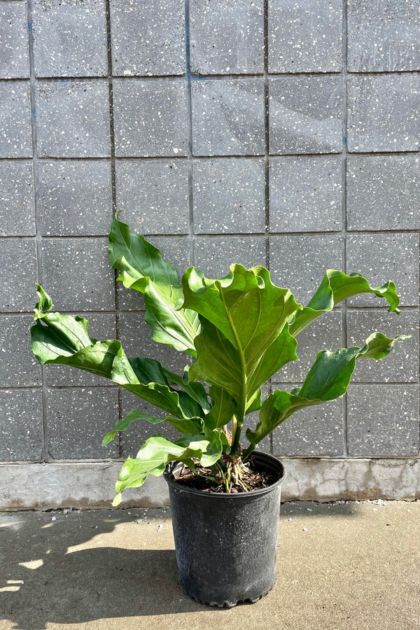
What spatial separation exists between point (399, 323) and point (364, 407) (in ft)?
1.36

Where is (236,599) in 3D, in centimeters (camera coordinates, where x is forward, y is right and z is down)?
(165, 9, 96)

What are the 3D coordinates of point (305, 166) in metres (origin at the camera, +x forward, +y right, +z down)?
(2.14, 0.42, -0.65)

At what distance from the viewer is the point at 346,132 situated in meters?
2.14

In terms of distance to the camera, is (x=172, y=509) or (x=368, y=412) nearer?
(x=172, y=509)

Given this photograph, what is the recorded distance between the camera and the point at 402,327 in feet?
7.22

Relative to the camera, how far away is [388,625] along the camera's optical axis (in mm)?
1520

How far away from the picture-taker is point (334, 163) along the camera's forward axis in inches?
84.3

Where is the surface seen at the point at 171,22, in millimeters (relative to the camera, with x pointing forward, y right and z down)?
(2080, -166, -1251)

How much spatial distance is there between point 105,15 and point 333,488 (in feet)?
7.67

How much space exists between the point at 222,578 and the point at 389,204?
166 centimetres

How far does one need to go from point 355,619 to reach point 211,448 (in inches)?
29.3

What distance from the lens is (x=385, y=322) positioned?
2.19 meters

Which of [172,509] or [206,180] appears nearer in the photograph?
[172,509]

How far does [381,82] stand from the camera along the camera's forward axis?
2109 millimetres

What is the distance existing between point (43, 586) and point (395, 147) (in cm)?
225

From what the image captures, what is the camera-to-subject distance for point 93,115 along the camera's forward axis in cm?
212

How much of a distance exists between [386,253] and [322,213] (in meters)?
0.34

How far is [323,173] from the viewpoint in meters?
2.15

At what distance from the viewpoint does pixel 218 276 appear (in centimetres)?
217

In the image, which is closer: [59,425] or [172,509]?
[172,509]
